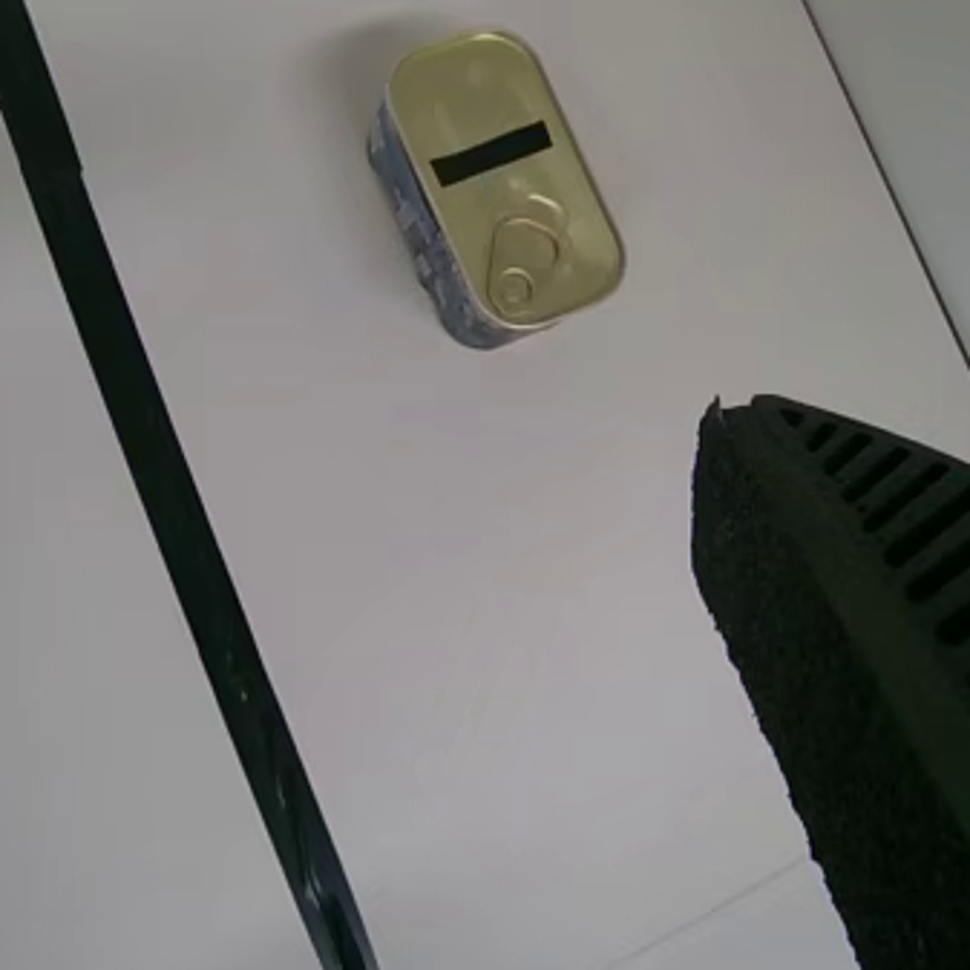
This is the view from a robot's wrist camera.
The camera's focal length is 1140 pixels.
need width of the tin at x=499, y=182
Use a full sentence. Edge to edge, the tin at x=499, y=182 spans 66 mm.
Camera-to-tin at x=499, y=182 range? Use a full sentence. Seen from the camera, the tin at x=499, y=182 lies at a depth of 371 mm.
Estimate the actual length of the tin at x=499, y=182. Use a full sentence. The longest measurement of the tin at x=499, y=182 is around 102 mm.
